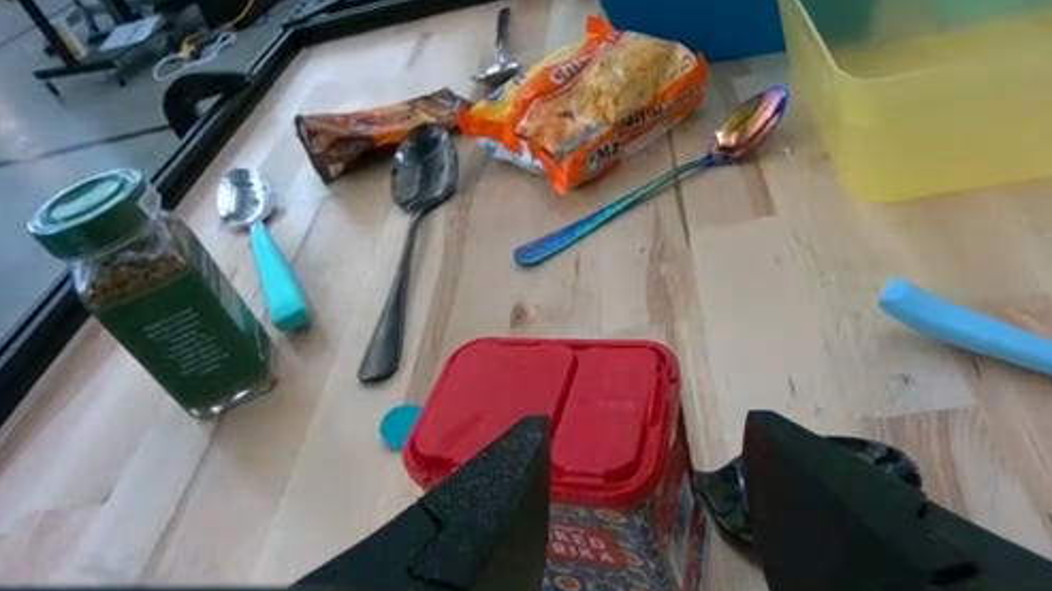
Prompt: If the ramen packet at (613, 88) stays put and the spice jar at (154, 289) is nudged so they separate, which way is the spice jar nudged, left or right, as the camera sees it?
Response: left

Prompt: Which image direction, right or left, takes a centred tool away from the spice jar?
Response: right

